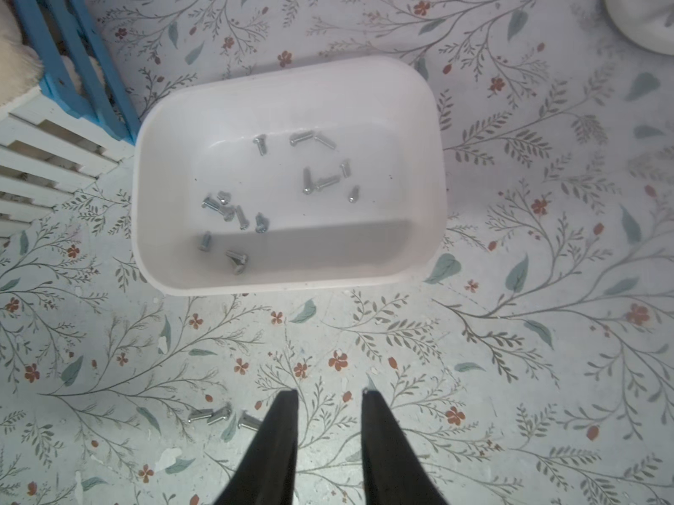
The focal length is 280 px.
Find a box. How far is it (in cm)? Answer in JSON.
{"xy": [163, 184], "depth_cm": 26.1}
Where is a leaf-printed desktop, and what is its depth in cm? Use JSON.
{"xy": [540, 350], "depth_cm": 23.4}
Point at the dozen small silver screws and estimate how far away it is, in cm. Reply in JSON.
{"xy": [307, 182], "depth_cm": 27.5}
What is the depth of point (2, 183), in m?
0.26
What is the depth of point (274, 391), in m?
0.26
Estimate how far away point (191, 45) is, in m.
0.32
